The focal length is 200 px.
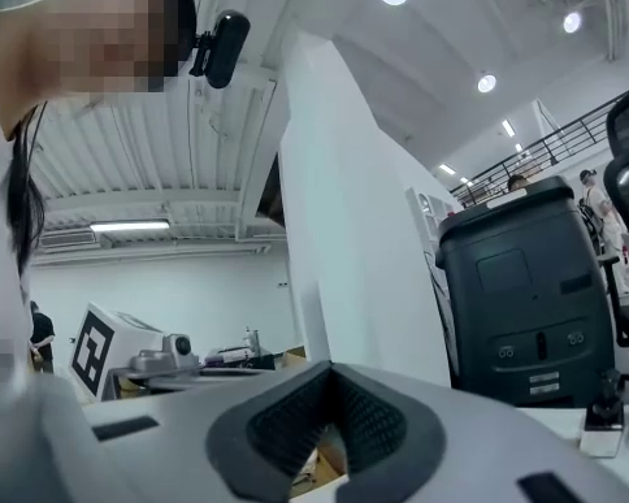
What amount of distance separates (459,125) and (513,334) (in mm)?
5637

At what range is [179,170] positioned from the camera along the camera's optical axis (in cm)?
205.1

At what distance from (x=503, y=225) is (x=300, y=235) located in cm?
117.1

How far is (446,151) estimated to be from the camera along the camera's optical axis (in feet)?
14.752

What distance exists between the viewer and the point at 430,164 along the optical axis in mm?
5044

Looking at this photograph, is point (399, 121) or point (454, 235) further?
point (399, 121)

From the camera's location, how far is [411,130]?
4082mm

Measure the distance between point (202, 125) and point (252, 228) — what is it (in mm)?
1925

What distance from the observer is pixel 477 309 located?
0.480m

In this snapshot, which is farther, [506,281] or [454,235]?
[454,235]

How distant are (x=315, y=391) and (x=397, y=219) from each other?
0.486 metres

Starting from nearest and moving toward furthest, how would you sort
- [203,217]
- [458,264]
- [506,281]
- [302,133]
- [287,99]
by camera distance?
1. [506,281]
2. [458,264]
3. [302,133]
4. [287,99]
5. [203,217]

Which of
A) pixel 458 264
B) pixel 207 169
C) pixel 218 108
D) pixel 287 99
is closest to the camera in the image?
pixel 458 264

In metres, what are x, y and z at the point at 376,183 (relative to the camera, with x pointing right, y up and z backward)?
(0.164, 0.187, -0.507)

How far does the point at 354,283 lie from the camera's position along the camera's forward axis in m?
0.404

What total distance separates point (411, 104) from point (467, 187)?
2.543 metres

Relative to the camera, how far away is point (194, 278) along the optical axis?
3.444m

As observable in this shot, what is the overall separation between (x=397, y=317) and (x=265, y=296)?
3640 mm

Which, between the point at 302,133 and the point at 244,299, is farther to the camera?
the point at 244,299

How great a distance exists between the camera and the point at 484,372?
42.0 cm

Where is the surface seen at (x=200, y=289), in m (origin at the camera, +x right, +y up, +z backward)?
(-2.125, -0.663, -3.421)

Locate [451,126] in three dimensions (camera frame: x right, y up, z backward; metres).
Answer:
(3.284, 3.219, -3.803)

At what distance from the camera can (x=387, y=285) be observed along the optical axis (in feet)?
1.311
